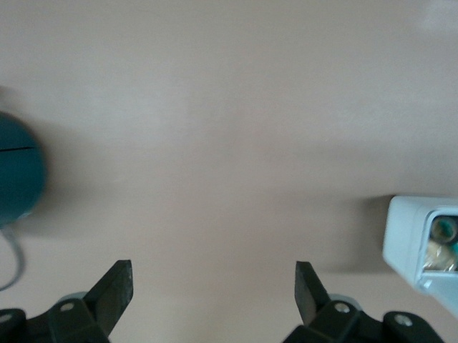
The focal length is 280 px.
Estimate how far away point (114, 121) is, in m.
0.536
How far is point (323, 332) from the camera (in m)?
0.087
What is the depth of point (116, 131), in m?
0.539
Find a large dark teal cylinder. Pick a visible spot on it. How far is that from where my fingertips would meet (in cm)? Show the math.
Where the fingertips would meet: pixel (213, 279), depth ≈ 16.4 cm
Large dark teal cylinder: pixel (23, 168), depth ≈ 49.7 cm
Ahead = object depth − fingertip depth = 49.7 − 16.4 = 33.3 cm
Right of the fingertips ≈ -36.6 cm
Down from the fingertips ≈ -7.4 cm
Total distance = √(ahead² + right² + down²) = √(33.3² + (-36.6)² + (-7.4)²) = 50.0 cm
